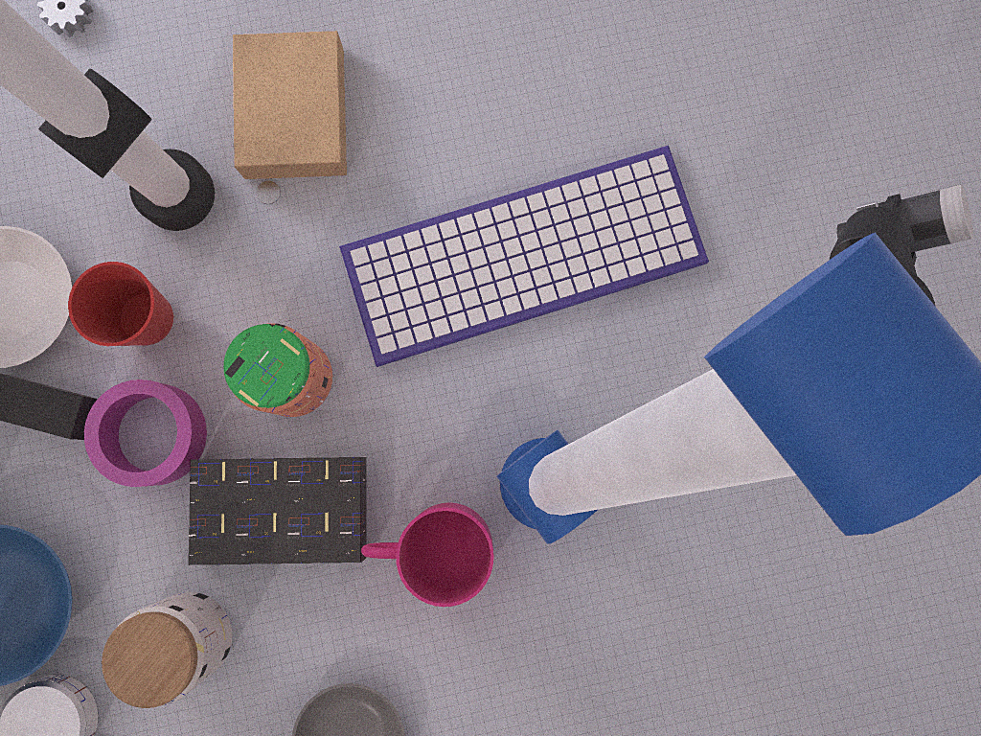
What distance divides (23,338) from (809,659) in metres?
0.859

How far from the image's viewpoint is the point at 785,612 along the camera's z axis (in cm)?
89.7

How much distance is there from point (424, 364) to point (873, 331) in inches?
26.59

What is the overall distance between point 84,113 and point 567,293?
18.34 inches

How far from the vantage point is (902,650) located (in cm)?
89.4

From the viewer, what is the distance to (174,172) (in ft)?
2.823

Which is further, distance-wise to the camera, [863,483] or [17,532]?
[17,532]

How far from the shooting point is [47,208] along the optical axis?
3.066ft

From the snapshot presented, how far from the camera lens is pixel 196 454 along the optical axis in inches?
35.20

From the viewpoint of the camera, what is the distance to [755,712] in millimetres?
887

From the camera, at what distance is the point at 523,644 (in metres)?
0.893

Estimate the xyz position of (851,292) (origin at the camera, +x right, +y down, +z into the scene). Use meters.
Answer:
(0.110, -0.023, 0.272)

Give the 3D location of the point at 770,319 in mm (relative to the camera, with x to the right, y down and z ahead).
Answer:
(87, -15, 276)

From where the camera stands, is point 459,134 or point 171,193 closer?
point 171,193

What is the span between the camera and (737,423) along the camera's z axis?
1.106 feet

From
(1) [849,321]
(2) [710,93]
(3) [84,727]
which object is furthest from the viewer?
(2) [710,93]

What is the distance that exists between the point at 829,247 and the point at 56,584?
33.74 inches
